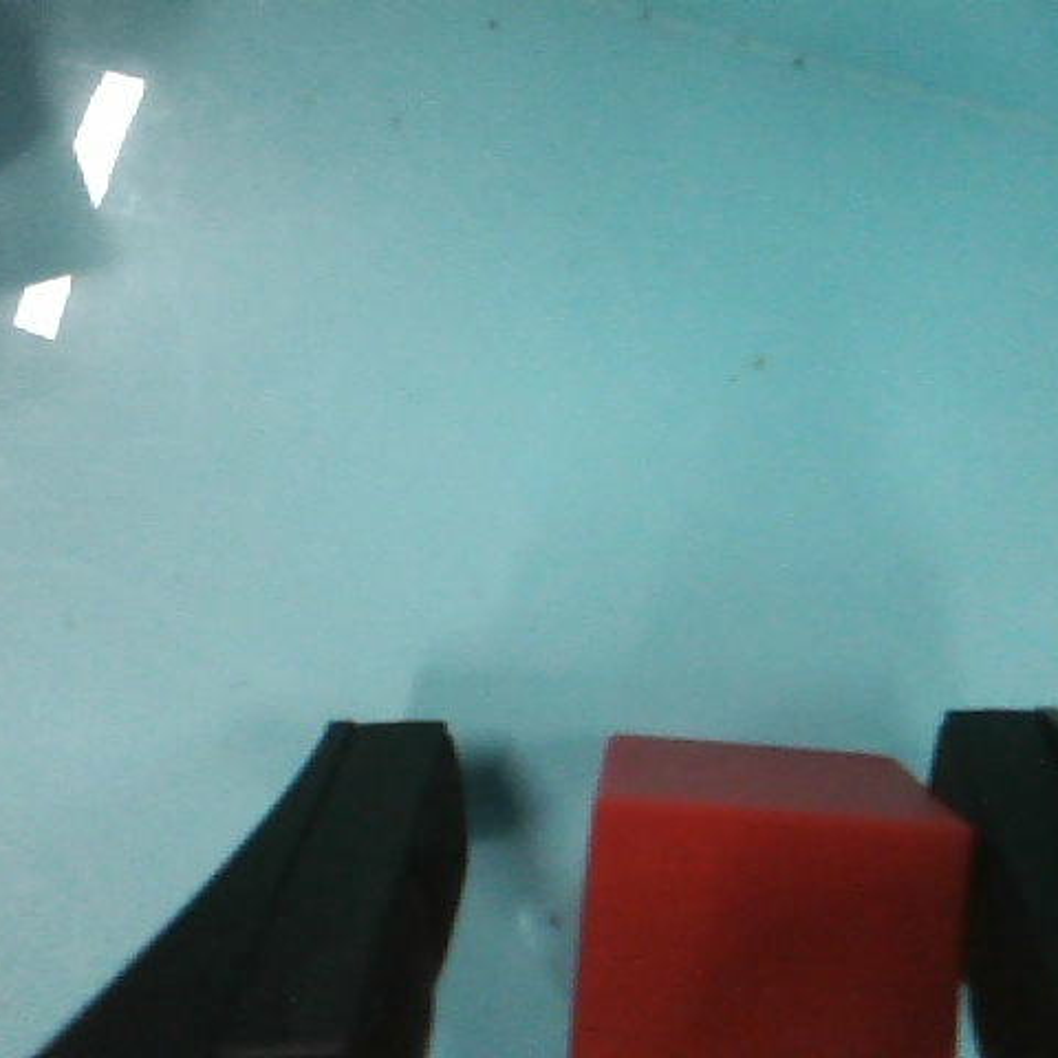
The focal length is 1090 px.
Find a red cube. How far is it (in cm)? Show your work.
Position in the image: (779, 891)
Edge pixels: (586, 895), (962, 925)
Apparent span = √((962 - 586)² + (925 - 895)²) = 377 px
Actual span ≈ 3.4 cm
Depth = focal length · actual span / apparent span = 1090 · 3.4 / 377 = 9.8 cm
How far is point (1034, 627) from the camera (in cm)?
14.1
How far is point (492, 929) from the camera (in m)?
0.134
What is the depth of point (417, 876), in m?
0.093
